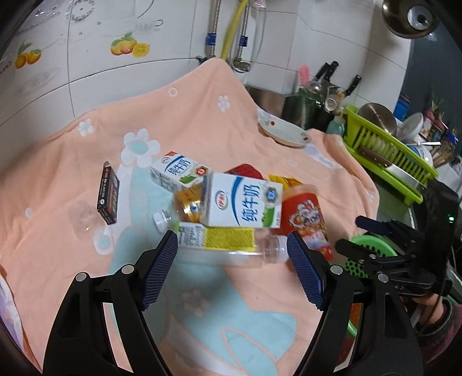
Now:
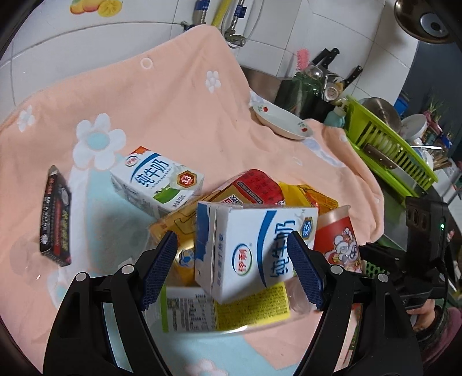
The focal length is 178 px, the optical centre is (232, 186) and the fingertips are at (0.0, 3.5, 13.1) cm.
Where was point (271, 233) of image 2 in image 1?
[241, 190]
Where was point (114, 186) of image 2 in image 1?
[152, 176]
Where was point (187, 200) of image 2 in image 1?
[199, 182]
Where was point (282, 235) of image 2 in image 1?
[249, 193]
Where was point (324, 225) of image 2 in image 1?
[290, 196]
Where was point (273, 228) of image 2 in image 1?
[242, 187]
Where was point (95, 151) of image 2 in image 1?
[137, 154]
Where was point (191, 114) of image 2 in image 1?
[207, 129]
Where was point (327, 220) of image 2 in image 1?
[292, 193]
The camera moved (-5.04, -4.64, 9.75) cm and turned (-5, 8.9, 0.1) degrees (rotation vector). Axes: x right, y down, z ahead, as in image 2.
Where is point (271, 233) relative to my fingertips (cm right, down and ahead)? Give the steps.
Match in image 1: (241, 190)
Lens distortion: small
Corrected for the turn = (241, 190) rotated by (5, -8.9, -0.1) degrees = (213, 174)
Disparity in y = 174 - 233 = -59 px
Pixels from centre = 174 - 186 = -12 px
Depth = (focal length × move down - pixels from centre × move ahead) / disparity = (178 × (-4.64) - (-12) × 9.75) / (-59) = (-825.92 - (-117)) / (-59) = -708.92 / (-59) = 12.0 cm
Right of the camera ≈ 2.8 cm
Down from the camera ≈ 3.3 cm
Offset = (right, down, depth) - fingertips = (2.8, 3.3, 12.0) - (0.0, 3.5, 13.1) = (2.8, -0.2, -1.1) cm
Would closing now pinch that exact spot? maybe
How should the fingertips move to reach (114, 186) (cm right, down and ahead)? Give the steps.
Match in image 1: (152, 176)
Lens distortion: too large to triangulate
Estimated depth ≈ 20.1 cm
Right of the camera ≈ -15.8 cm
Down from the camera ≈ 0.0 cm
Offset = (right, down, depth) - fingertips = (-15.8, 0.0, 20.1) - (0.0, 3.5, 13.1) = (-15.8, -3.5, 7.0) cm
Would closing now pinch that exact spot? no
